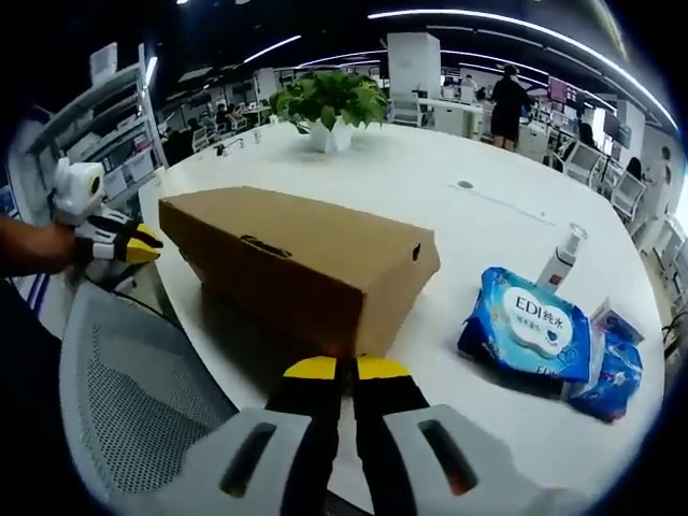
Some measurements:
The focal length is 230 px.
Compute the norm of the vector from the spot at pixel x=245, y=318 to the spot at pixel x=234, y=375. Report lengths in centimeters.
They're about 7.8 centimetres apart.
From this vantage point, how far off is the spot at pixel x=460, y=115? Report lengths in centimeters.
230.7 centimetres, roughly.
How far is the spot at pixel x=234, y=375 from me, looking through this camera? Report lengths in centimeters.
Roughly 20.3 centimetres from the viewpoint.
Which of the spot at pixel x=347, y=306 and the spot at pixel x=303, y=153 is the camera farther from?
The spot at pixel x=303, y=153.
depth from camera for the spot at pixel x=269, y=158
Report lengths in centimeters.
About 76.2 centimetres from the camera.
